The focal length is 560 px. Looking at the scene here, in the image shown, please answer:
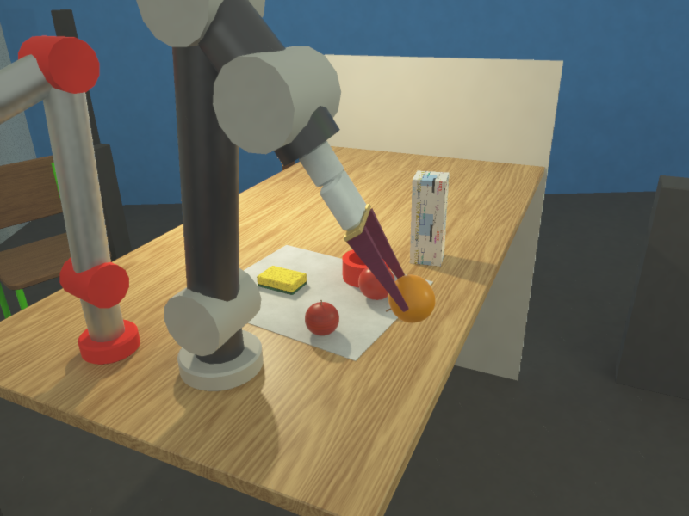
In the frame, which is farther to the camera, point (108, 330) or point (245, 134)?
point (108, 330)

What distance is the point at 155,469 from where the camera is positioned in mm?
1982

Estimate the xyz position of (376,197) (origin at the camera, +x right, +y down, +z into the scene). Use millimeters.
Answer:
(100, -189, 1729)

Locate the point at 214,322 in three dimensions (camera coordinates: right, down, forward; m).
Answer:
(-0.197, 0.097, 0.839)

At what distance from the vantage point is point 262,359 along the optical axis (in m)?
0.955

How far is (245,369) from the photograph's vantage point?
90.5cm

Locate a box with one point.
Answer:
(428,218)

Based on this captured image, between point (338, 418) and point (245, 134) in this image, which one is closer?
point (245, 134)

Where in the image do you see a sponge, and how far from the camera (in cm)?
(282,279), 118.8 cm

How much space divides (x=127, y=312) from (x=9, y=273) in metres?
1.609

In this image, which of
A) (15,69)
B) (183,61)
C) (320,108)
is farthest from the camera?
(15,69)

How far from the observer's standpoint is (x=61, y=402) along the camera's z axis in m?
0.888

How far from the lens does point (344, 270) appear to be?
1214mm

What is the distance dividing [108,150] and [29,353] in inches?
67.74

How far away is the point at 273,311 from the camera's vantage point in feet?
3.677

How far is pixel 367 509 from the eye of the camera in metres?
0.692

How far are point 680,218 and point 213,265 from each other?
182.6 cm

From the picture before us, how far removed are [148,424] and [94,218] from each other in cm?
33.8

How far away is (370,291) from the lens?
1.120 m
